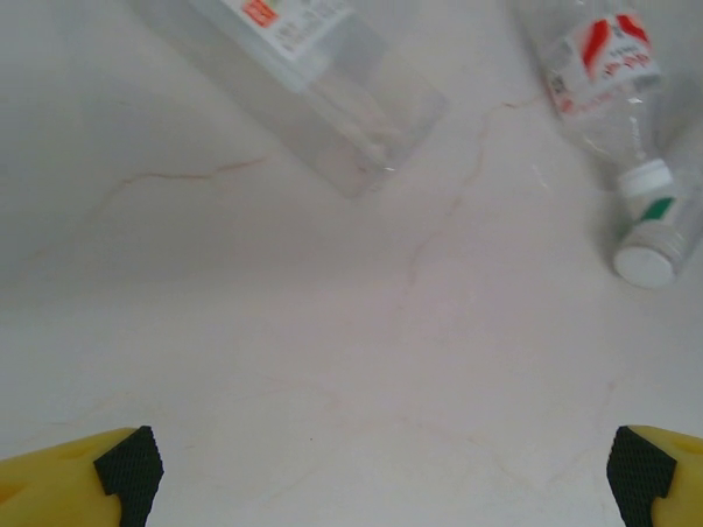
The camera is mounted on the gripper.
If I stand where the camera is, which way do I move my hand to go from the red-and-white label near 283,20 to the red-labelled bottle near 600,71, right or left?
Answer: right
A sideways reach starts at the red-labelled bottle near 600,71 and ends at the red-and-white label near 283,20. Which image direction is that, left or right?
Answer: left
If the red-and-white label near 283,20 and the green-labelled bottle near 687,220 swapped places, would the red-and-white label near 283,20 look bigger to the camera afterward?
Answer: no
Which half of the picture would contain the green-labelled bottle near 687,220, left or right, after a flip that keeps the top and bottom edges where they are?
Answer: left
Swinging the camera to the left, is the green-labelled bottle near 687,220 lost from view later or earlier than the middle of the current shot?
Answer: earlier
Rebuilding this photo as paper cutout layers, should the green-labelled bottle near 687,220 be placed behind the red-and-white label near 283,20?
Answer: yes
